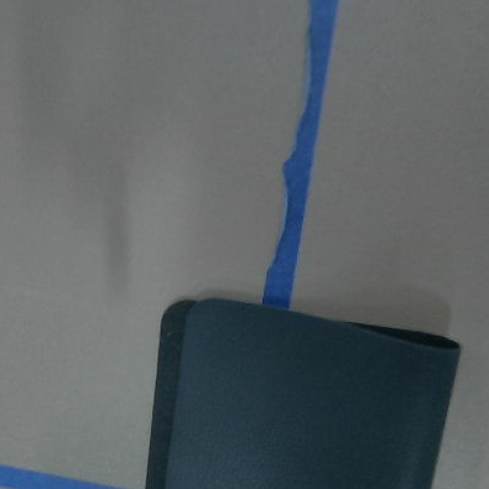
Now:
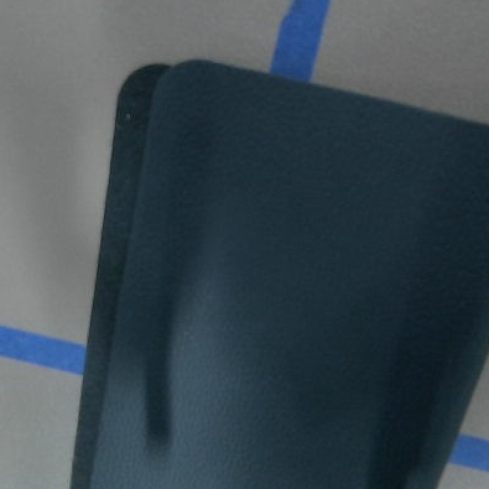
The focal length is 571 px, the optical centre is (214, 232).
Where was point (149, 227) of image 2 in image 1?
[187, 408]
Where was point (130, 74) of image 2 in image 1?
[169, 307]
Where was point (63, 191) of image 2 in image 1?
[125, 383]
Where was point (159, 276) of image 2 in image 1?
[195, 443]
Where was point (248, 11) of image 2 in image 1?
[244, 264]
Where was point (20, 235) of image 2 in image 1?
[95, 415]
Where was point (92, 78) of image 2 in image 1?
[143, 309]
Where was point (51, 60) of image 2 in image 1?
[116, 298]
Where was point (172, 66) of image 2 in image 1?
[197, 302]
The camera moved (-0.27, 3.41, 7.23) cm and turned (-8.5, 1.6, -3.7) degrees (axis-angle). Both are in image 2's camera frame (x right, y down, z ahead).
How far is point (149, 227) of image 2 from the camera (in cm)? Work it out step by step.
Match in image 1: (187, 408)
Lens distortion: small
Without the rotation = (187, 408) rotated by (8.5, -1.6, 3.7) degrees = (164, 316)
Disparity in y = 316 - 227 = 89 px
Pixels from centre = 316 - 232 = 84 px
Depth = (focal length · move down - pixels from centre · move ahead) / disparity = (571 · 3.41 - 84 · 7.23) / 89 = (1947.11 - 607.32) / 89 = 1339.79 / 89 = 15.1 cm
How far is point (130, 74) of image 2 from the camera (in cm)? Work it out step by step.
Match in image 1: (169, 307)
Lens distortion: small
Without the rotation = (169, 307) rotated by (8.5, -1.6, 3.7) degrees = (151, 218)
Disparity in y = 218 - 74 = 144 px
Pixels from centre = 218 - 232 = -14 px
Depth = (focal length · move down - pixels from centre · move ahead) / disparity = (571 · 3.41 - (-14) · 7.23) / 144 = (1947.11 - (-101.22)) / 144 = 2048.33 / 144 = 14.2 cm
